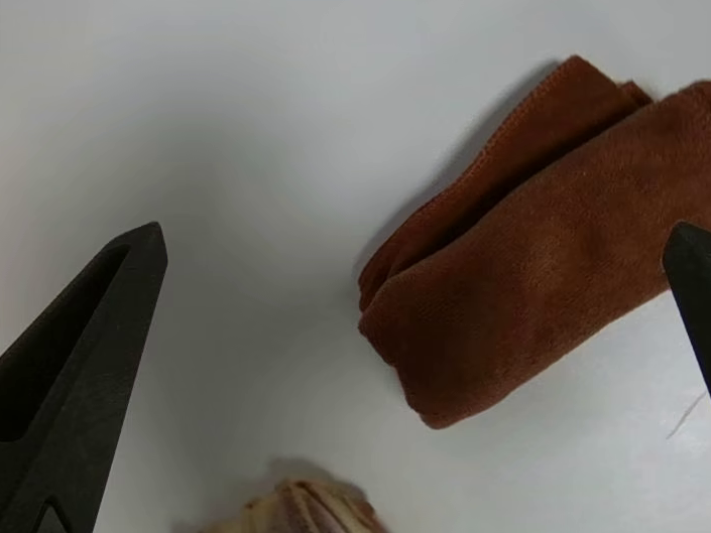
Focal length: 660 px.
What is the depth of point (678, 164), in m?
0.219
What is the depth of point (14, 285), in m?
0.317
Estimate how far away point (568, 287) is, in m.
0.224
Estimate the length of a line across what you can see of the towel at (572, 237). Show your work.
Physical size: about 8.4 cm
Edges: (500, 126), (622, 314)
Size in pixels = sqrt((622 - 500)^2 + (314 - 126)^2) = 224 px
